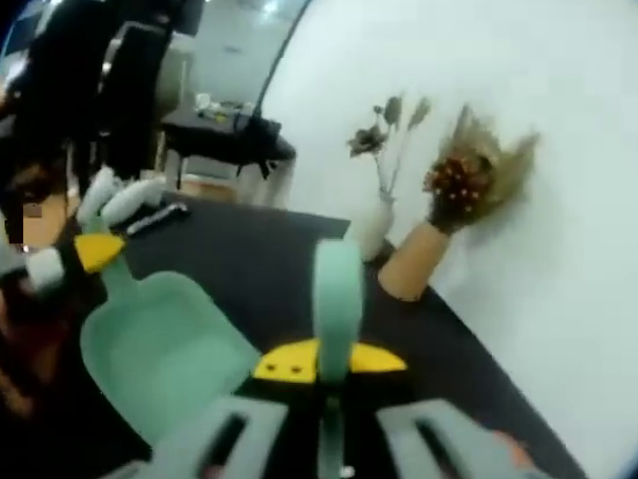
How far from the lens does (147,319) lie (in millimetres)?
166

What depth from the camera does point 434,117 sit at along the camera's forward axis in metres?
0.503

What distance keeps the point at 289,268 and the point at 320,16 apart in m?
1.793

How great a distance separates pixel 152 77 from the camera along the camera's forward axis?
560 mm

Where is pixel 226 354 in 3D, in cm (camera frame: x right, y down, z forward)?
(-8.5, 10.5, 19.3)

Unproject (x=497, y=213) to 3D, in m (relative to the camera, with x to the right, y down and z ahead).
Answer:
(0.338, -0.044, 0.371)

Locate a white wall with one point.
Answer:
(557,98)

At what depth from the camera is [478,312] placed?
38.7 centimetres

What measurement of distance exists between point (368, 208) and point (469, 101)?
359mm

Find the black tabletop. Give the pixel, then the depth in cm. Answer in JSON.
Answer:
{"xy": [267, 277], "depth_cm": 33.1}

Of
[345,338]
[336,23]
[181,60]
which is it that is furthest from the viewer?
[181,60]

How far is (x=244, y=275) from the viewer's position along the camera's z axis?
31.5 centimetres

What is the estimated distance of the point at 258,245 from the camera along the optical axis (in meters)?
0.386

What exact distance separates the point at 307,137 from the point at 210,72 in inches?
57.00

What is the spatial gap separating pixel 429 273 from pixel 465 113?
317mm

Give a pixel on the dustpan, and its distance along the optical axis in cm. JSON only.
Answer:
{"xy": [168, 341], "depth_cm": 17.0}

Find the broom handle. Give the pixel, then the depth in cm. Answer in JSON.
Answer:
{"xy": [336, 295], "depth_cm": 5.5}

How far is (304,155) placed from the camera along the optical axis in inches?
42.47

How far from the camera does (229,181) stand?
2151mm

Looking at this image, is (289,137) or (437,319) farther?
(289,137)

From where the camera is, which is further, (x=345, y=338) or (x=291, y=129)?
(x=291, y=129)
